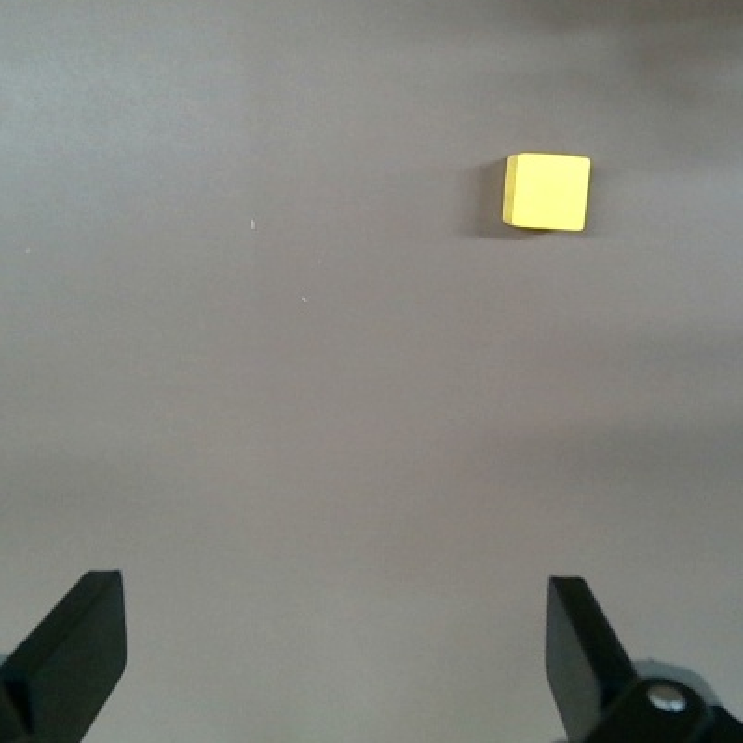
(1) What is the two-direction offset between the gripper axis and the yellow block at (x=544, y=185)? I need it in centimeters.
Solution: right 11.8 cm / up 12.1 cm
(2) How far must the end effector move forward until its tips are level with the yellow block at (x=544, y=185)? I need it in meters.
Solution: approximately 0.338 m
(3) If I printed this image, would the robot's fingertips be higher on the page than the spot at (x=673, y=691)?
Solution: yes
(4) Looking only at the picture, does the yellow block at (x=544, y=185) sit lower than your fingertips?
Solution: no
